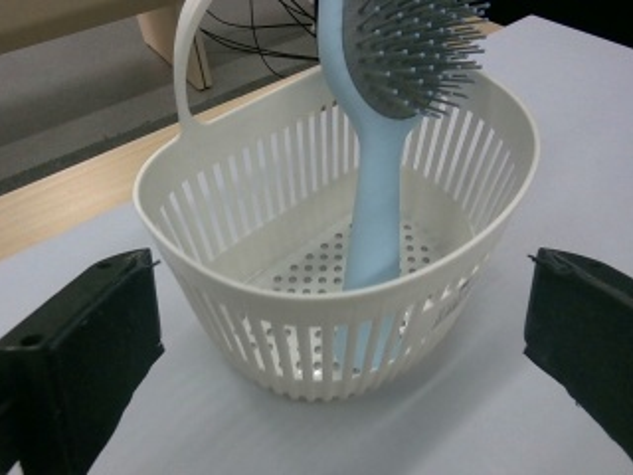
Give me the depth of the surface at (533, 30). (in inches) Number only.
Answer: 17.6
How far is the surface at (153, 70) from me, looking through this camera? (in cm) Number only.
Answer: 186.9
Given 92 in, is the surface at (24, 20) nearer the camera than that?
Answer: yes
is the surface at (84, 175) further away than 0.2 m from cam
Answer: yes
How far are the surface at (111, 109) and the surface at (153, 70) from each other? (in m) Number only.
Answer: 0.326
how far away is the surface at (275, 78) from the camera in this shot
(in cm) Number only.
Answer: 178.2
